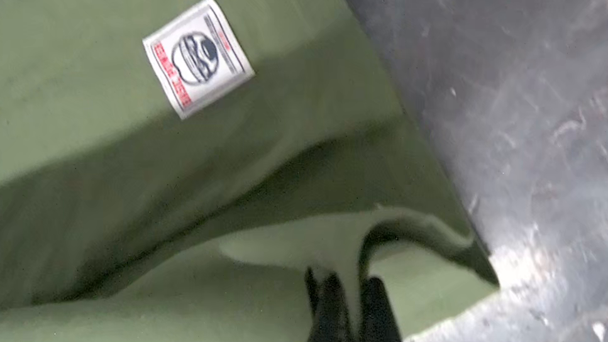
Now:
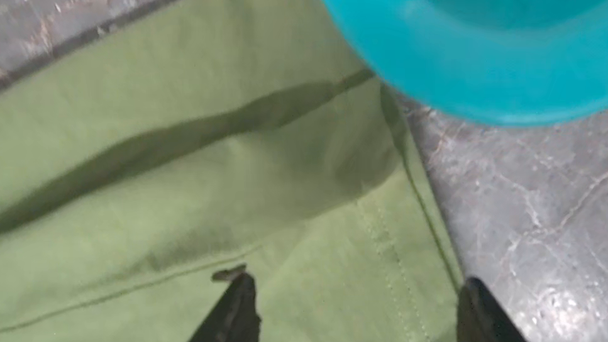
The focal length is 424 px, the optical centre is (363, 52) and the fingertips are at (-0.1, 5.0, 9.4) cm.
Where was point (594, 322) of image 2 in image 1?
[507, 82]
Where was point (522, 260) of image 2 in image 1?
[435, 42]
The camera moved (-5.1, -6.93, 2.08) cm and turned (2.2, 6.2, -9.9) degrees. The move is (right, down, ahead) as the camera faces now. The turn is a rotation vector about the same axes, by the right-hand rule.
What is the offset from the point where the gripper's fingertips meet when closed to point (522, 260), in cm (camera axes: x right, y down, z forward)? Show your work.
In image 1: (435, 42)
Lens distortion: small
With the camera's turn undone = (435, 42) rotated by (-2.2, -6.2, 9.9) degrees = (388, 67)
Shift in y = 67 - 260 = -193 px
Pixels from centre = 67 - 52 = 15 px
Depth = (focal length * move down - pixels from centre * move ahead) / shift = (424 * (-6.93) - 15 * 2.08) / (-193) = (-2938.32 - 31.2) / (-193) = -2969.52 / (-193) = 15.4 cm
Right of the camera: about 5.8 cm
Down from the camera: about 7.1 cm
Offset = (right, down, depth) - fingertips = (5.8, 7.1, 15.4) - (-0.1, 5.0, 9.4) = (5.9, 2.1, 6.0) cm
Between the fingers? no
